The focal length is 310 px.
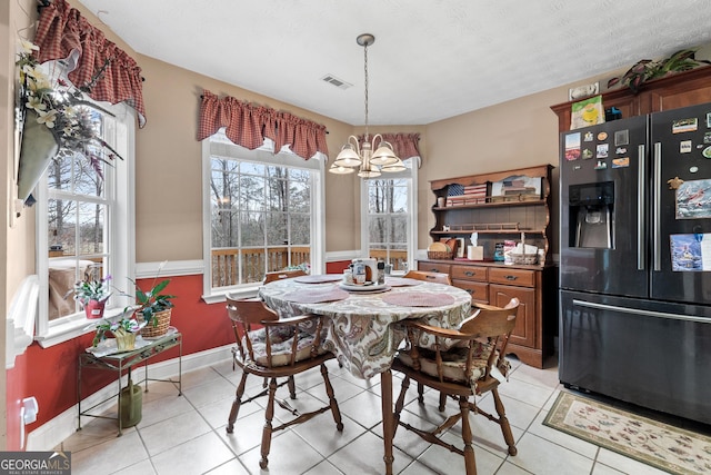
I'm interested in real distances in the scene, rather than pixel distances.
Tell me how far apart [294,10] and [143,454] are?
9.49 feet

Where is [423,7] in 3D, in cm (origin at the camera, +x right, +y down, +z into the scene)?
(46, -153, 204)

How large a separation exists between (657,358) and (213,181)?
384cm

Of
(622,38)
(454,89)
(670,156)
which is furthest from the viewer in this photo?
(454,89)

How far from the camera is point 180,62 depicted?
270 centimetres

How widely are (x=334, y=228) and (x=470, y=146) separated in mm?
1984

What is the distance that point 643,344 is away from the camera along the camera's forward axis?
81.2 inches

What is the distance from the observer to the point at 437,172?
4043 mm

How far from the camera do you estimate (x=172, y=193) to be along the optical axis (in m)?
2.73

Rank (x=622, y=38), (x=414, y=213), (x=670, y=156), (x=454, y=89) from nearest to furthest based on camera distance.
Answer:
(x=670, y=156) → (x=622, y=38) → (x=454, y=89) → (x=414, y=213)

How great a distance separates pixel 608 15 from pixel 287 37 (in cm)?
229

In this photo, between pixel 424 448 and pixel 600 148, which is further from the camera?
pixel 600 148

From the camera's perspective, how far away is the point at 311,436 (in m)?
1.89

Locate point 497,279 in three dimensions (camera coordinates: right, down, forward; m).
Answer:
(1.39, 0.42, 3.02)

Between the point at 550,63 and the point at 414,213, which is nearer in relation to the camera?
the point at 550,63

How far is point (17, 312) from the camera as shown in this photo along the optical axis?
4.06 feet

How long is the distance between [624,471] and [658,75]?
2796 millimetres

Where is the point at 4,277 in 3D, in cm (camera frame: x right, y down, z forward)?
(-110, 13, 96)

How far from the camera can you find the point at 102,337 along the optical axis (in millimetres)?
2057

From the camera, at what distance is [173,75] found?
2.73m

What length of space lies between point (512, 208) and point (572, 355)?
1631 millimetres

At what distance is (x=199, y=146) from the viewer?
290cm

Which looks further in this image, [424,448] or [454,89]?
[454,89]
